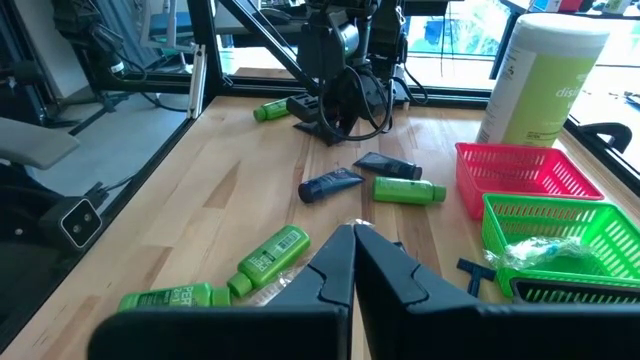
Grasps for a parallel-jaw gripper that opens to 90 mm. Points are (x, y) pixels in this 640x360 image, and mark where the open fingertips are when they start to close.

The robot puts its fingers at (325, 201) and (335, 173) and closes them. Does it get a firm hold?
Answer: No

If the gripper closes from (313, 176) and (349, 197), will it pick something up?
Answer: Yes

